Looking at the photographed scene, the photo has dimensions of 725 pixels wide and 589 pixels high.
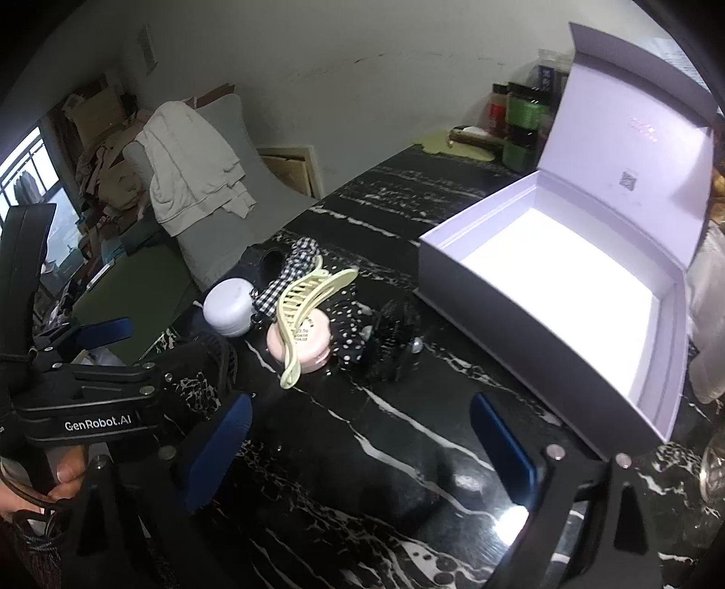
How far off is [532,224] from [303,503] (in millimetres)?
350

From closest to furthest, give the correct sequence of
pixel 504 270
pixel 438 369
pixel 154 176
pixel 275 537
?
pixel 275 537, pixel 438 369, pixel 504 270, pixel 154 176

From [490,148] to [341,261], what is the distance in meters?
0.405

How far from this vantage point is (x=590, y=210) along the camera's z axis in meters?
0.221

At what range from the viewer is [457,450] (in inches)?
5.95

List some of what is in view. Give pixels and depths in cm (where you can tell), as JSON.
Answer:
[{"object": "pink compact", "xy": [302, 345]}, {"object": "glass", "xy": [714, 462]}, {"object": "open lilac box", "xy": [567, 289], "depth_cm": 20.9}]

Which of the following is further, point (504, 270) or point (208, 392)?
point (504, 270)

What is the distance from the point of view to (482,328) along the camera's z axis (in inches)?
7.15

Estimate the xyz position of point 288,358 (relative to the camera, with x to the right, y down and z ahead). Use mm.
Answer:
(-44, 27, 165)

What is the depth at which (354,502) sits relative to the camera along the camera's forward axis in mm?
139

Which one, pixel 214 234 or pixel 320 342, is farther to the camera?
pixel 214 234

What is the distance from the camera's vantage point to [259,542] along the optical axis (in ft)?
0.406

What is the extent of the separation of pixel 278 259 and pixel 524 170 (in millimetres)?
401

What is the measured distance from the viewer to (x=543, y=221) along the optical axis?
0.274 metres

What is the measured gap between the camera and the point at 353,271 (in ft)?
0.708

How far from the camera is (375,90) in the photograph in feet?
1.716

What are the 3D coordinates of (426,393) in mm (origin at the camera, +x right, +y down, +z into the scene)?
(45, 53, 178)

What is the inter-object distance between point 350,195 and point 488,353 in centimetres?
27.4
